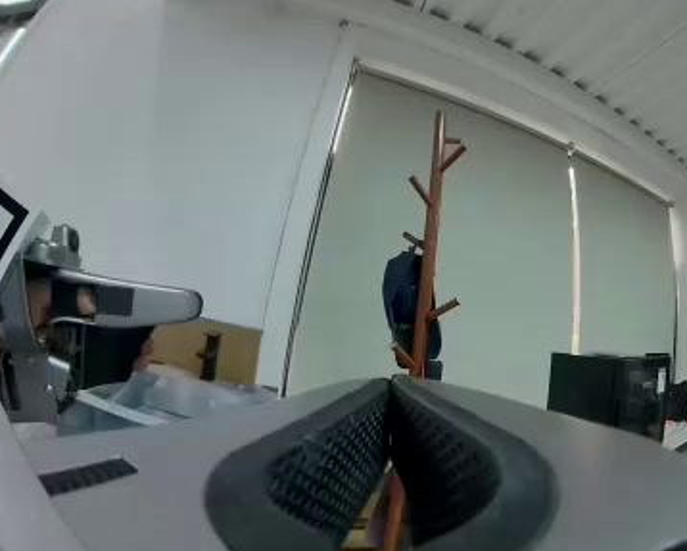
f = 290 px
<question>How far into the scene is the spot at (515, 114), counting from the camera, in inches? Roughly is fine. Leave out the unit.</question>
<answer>65</answer>
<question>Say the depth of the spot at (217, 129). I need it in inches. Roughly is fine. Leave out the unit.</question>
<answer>52</answer>
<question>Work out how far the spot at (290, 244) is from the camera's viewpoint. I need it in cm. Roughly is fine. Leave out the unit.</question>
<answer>138</answer>
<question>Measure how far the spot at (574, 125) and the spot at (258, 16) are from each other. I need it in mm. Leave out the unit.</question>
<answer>2447</answer>
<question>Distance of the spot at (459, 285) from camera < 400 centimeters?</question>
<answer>Yep.</answer>
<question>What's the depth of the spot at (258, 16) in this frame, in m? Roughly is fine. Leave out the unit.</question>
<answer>1.36</answer>
